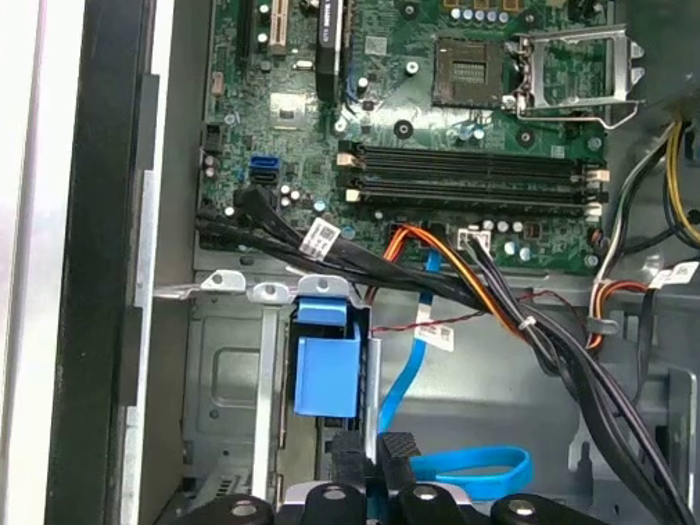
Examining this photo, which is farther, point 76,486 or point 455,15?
point 455,15

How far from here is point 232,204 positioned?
0.326 meters

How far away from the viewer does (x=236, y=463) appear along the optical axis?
1.107ft

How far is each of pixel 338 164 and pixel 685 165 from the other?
0.223m

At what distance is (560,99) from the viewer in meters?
0.336

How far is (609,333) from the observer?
0.307 m

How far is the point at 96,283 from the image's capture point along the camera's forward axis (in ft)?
0.553

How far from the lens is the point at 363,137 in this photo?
0.332 meters

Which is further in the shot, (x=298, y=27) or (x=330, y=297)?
(x=298, y=27)

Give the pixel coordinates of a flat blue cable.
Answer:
(505, 477)

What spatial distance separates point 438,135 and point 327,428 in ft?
0.674

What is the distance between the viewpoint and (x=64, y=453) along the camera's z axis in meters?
0.167

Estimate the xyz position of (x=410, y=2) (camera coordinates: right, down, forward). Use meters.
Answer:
(0.038, -0.161, 0.335)

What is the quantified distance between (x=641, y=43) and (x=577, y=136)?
0.061m

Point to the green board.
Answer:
(451, 45)

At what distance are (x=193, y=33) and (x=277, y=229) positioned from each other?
0.116 metres

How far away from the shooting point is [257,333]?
1.120ft

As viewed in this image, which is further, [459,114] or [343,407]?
[459,114]

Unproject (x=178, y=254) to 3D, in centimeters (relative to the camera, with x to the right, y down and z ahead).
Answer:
(-8.7, -0.4, 27.5)
